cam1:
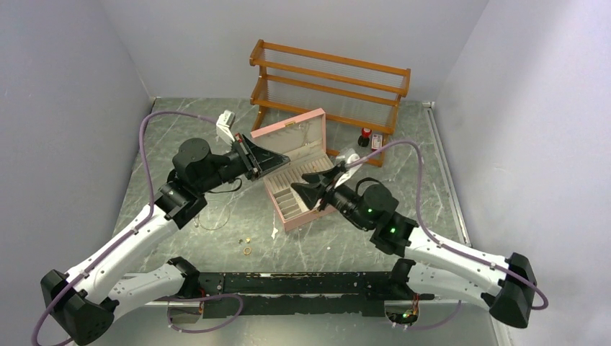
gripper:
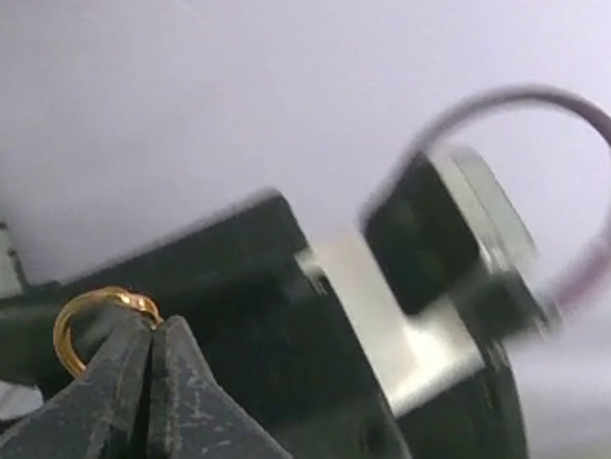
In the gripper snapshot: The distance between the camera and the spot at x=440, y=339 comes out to 26.6 cm.
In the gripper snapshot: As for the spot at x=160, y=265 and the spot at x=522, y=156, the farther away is the spot at x=522, y=156.
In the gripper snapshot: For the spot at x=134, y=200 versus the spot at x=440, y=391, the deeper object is the spot at x=134, y=200.
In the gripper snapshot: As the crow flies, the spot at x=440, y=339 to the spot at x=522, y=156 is 52.5 cm.
